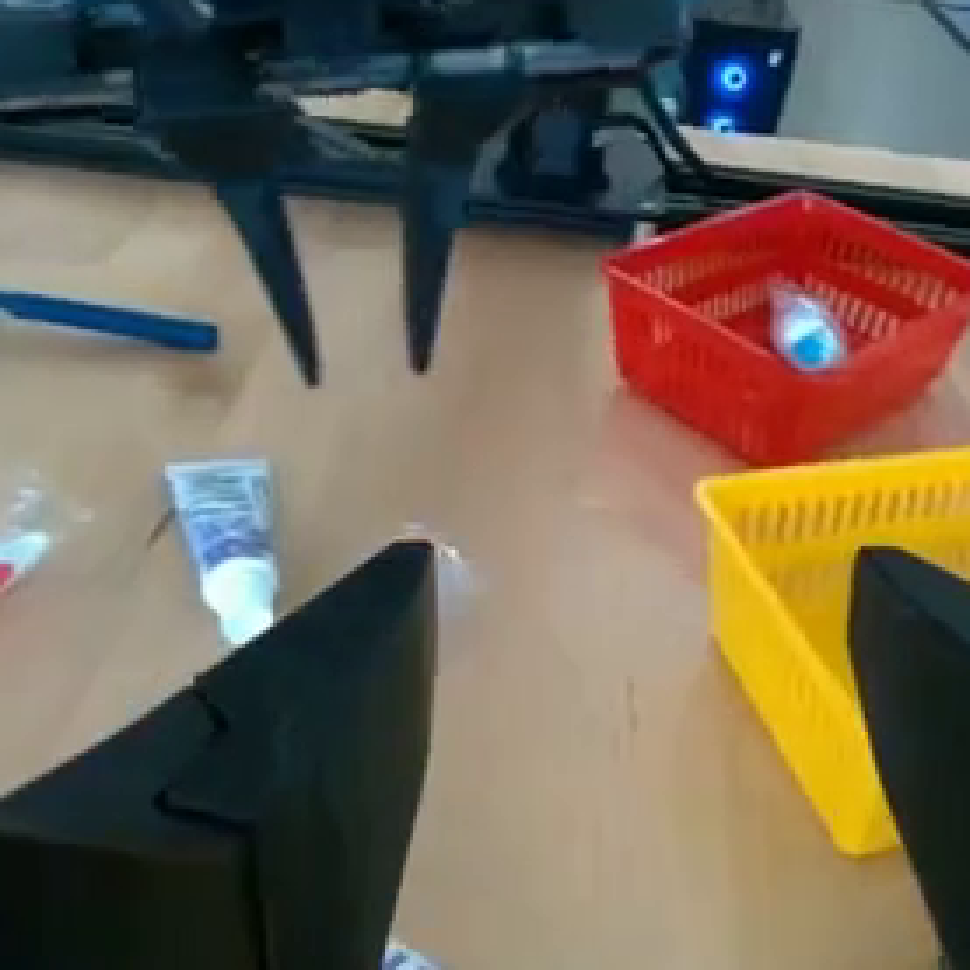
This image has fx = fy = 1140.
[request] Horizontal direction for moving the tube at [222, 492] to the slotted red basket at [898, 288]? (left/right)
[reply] right
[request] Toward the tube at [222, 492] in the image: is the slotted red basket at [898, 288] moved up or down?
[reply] down
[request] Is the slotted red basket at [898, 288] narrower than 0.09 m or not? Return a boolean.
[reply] False
